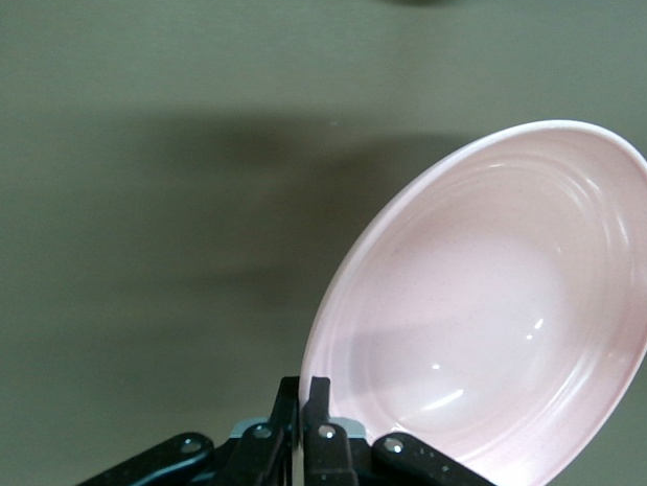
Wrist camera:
Figure out the depth difference between the point at [340, 168] and the closer point at [210, 453]
A. 28.4 cm
B. 19.9 cm
C. 14.0 cm
C

Figure out the depth difference between the point at [418, 116] and the closer pink plate at pixel [493, 318]
A. 5.2 cm
B. 3.0 cm
C. 1.7 cm
A

Figure out the depth difference between the point at [120, 151] and the closer point at [531, 288]
A. 4.0 cm
B. 1.1 cm
C. 7.9 cm
D. 2.1 cm
A

Figure out the depth difference between the point at [387, 94] and the closer point at [385, 466]
A. 29.2 cm
B. 6.2 cm
C. 13.4 cm
C

If I drew a straight line from the pink plate at pixel [493, 318] to the point at [531, 288], how long would it be?
A. 1.2 cm
B. 2.2 cm
B

